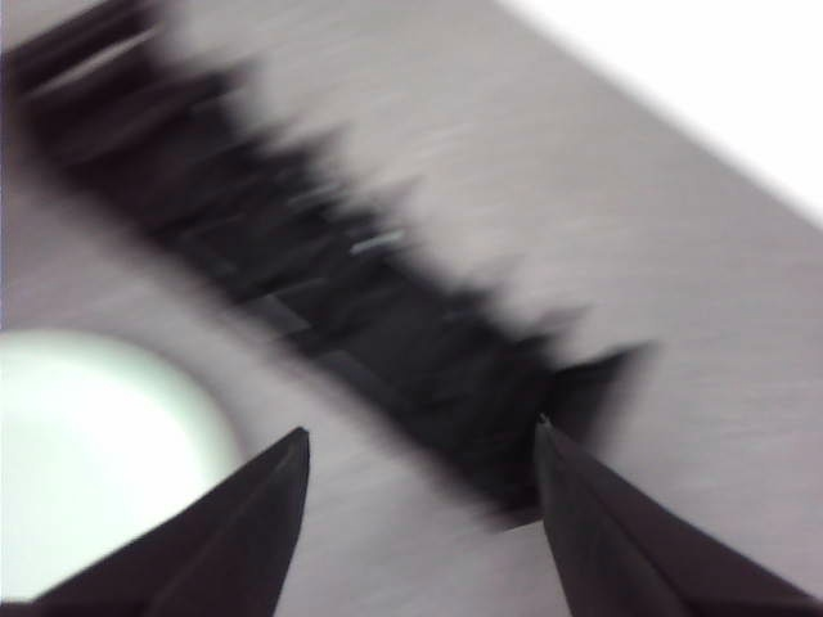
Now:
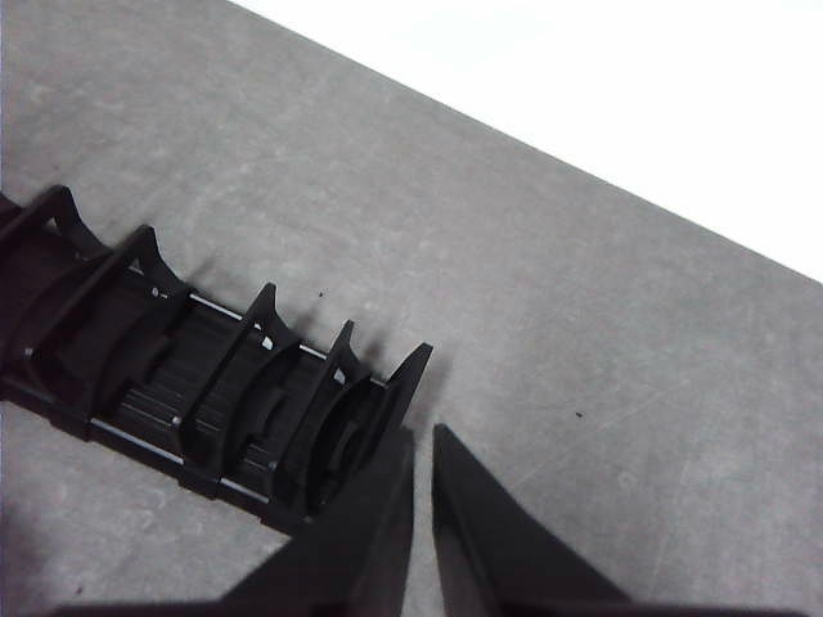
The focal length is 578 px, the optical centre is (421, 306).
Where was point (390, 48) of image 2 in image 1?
[571, 27]
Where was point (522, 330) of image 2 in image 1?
[680, 339]
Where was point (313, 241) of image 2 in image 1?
[485, 217]
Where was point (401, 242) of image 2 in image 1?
[568, 230]
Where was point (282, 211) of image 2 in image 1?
[458, 183]
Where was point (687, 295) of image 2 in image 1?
out of view
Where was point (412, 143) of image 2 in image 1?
[581, 129]
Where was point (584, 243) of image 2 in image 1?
[745, 257]
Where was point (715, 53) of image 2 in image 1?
out of view
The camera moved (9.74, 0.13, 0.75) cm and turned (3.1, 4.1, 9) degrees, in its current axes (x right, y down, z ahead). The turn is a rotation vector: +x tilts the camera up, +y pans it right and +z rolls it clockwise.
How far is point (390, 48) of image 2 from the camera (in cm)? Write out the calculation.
In image 1: (571, 27)
Lens distortion: small
Corrected for the turn = (571, 27) rotated by (-3.1, -4.1, -9) degrees = (484, 52)
Parallax in x = 484 − 390 = 94 px
Pixels from centre = 484 − 421 = 63 px
Depth = (focal length × move right − pixels from centre × move ahead) / parallax = (578 × 9.74 − 63 × 0.75) / 94 = (5629.72 − 47.25) / 94 = 5582.47 / 94 = 59.4 cm
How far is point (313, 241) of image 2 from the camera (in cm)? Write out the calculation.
In image 1: (485, 217)
Lens distortion: small
Corrected for the turn = (485, 217) rotated by (-3.1, -4.1, -9) degrees = (431, 243)
Parallax in x = 431 − 313 = 118 px
Pixels from centre = 431 − 421 = 10 px
Depth = (focal length × move right − pixels from centre × move ahead) / parallax = (578 × 9.74 − 10 × 0.75) / 118 = (5629.72 − 7.5) / 118 = 5622.22 / 118 = 47.6 cm
